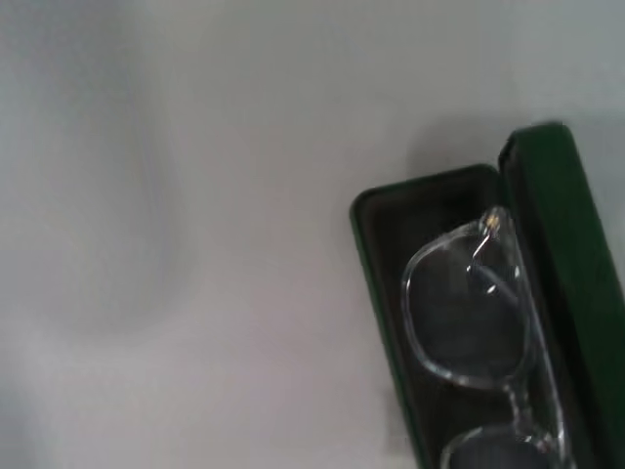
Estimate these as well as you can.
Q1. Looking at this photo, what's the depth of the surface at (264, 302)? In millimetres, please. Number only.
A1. 253

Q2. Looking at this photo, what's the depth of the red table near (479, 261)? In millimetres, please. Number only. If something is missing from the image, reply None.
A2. None

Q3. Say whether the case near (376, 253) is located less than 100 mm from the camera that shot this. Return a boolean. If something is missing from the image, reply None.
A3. False

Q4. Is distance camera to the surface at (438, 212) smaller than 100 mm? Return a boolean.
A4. False

